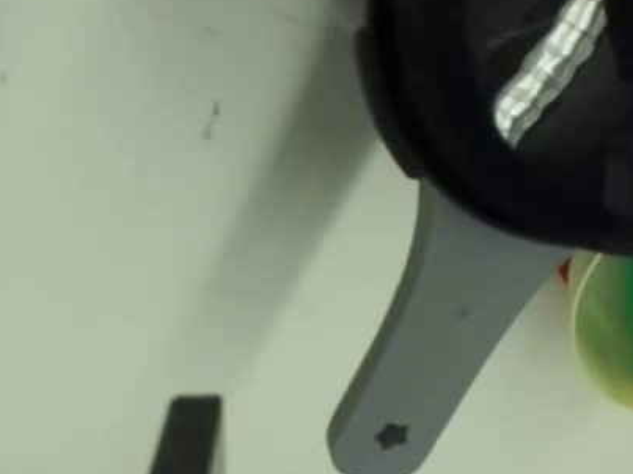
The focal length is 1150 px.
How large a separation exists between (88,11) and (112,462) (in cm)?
14.4

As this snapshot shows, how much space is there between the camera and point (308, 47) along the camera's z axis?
0.287 meters

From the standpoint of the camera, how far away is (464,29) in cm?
18.9

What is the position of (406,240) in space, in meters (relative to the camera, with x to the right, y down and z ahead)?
(0.025, 0.001, 0.324)

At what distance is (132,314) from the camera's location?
320mm

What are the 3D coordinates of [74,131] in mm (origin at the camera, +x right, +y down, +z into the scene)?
(-60, -26, 286)

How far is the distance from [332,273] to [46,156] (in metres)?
0.086

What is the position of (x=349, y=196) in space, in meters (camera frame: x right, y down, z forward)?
(0.009, -0.011, 0.312)

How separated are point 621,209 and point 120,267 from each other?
0.480 feet

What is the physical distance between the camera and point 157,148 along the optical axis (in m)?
0.293

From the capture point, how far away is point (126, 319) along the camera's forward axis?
0.320 meters

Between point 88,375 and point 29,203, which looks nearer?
point 29,203

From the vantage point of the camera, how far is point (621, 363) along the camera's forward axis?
30.1cm

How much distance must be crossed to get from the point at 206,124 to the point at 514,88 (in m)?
0.114

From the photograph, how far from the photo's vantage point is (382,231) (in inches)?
12.64

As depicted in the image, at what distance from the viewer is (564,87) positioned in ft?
0.649

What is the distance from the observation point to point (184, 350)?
1.082 feet

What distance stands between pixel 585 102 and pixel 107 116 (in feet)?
0.427

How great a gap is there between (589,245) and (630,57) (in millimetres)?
39
